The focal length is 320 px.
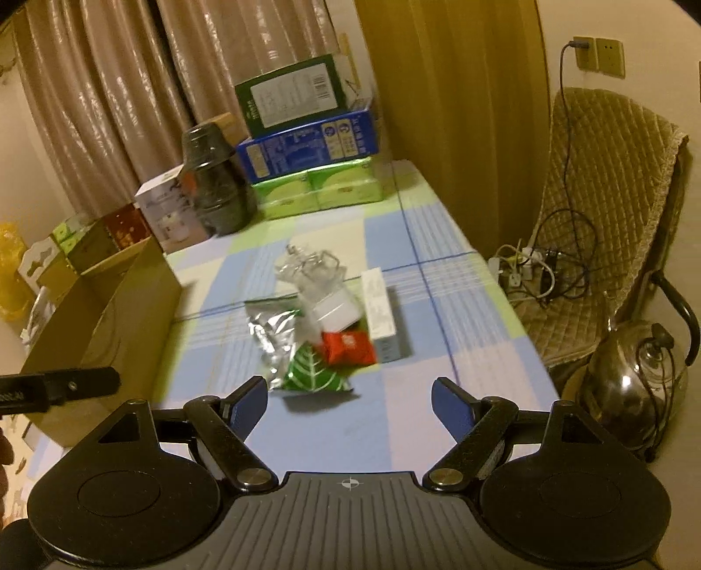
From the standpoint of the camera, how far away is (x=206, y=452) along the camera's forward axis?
2.64 inches

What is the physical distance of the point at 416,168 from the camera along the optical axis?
2.427ft

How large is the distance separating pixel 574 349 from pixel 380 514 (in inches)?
30.99

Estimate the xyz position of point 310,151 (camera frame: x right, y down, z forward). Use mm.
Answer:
(-77, -300, 594)

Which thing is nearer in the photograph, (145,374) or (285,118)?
(145,374)

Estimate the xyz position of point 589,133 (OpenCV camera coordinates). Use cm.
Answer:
(55.1, -38.9, 52.4)

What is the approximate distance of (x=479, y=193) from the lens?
878 mm

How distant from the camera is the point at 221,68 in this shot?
3.933 ft

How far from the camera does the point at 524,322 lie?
72.7 cm

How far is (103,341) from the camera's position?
0.324 metres

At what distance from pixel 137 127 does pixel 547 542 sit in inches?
77.68

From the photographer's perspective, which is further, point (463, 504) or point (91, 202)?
point (91, 202)

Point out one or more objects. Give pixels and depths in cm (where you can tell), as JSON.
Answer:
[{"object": "metal kettle", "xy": [631, 386]}, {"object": "quilted chair", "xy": [609, 211], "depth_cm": 53.3}, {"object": "white carton", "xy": [379, 307], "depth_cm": 36.5}, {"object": "open cardboard box", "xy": [127, 298], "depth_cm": 40.1}, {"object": "clear plastic wrapper", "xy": [311, 272]}, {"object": "red packet", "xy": [348, 347], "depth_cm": 35.3}]

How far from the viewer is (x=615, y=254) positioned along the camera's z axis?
53.6 cm

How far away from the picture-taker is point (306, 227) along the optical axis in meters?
0.641

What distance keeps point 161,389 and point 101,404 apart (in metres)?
0.116

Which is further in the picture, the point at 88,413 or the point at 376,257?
the point at 376,257

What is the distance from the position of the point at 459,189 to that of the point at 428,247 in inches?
19.26
